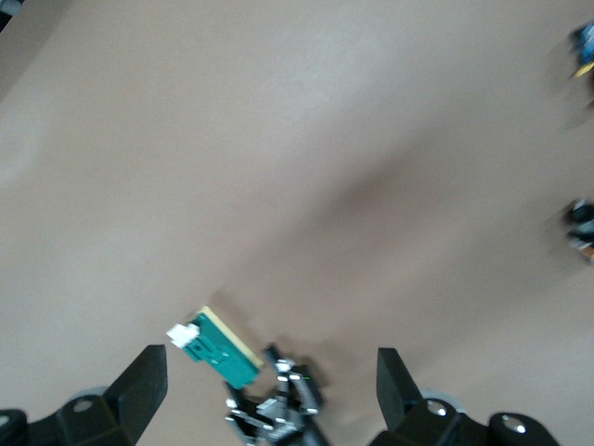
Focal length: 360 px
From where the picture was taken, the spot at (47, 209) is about 18.7in away.
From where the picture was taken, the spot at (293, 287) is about 18.5in away.
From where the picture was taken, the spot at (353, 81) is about 15.1in away.
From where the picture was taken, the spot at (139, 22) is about 15.4in away.
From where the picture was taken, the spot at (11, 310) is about 21.2in away.
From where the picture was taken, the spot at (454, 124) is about 15.2in away.
